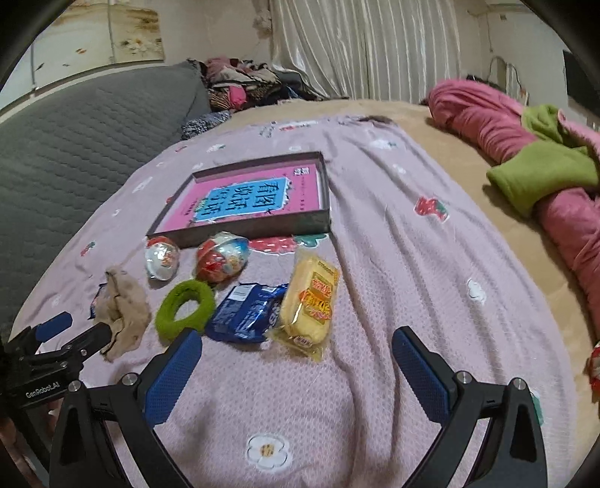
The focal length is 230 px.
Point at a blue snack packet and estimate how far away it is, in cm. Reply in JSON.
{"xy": [251, 307], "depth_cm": 19.9}
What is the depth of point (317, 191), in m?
0.382
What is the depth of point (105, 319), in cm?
20.3
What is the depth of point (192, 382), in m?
0.171
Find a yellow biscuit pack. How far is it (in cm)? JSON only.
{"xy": [303, 327], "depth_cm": 17.4}
